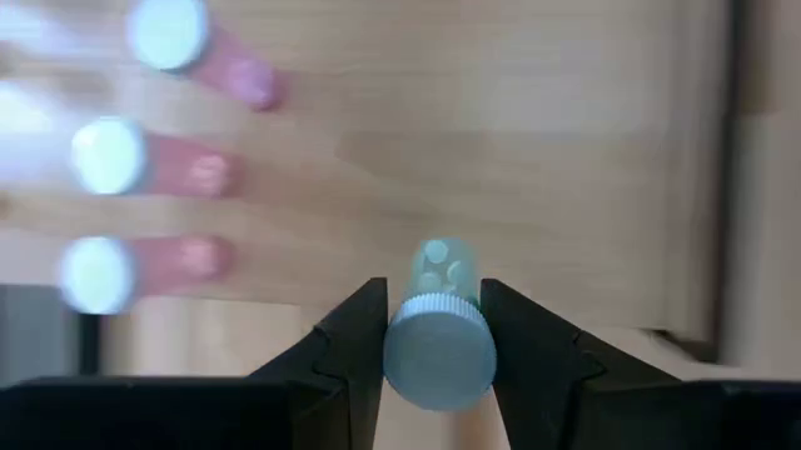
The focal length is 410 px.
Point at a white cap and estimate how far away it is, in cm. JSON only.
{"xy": [441, 356], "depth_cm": 8.6}
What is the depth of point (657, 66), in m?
0.16
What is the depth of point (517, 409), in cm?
8.0
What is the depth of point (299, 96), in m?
0.18
